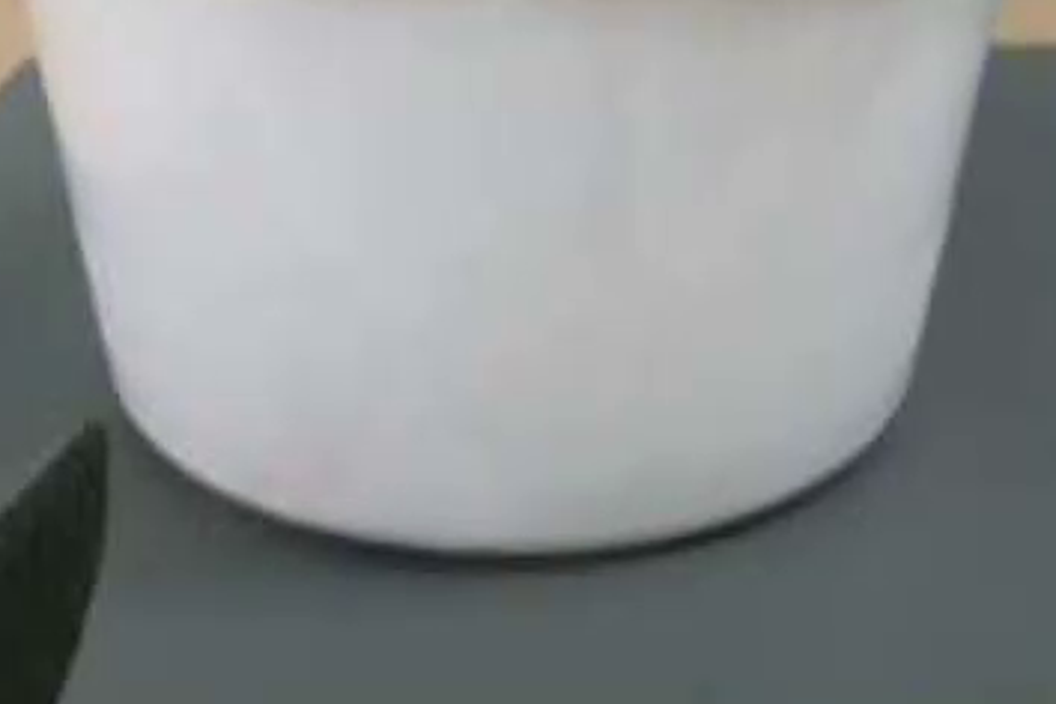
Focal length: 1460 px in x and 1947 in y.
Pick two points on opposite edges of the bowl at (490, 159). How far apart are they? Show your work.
Actual span ≈ 17.2 cm
Edges: (62, 157), (963, 163)
Span in pixels = √((963 - 62)² + (163 - 157)²) = 901 px
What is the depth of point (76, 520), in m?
0.12
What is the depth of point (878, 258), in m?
0.27
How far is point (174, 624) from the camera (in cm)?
25.9
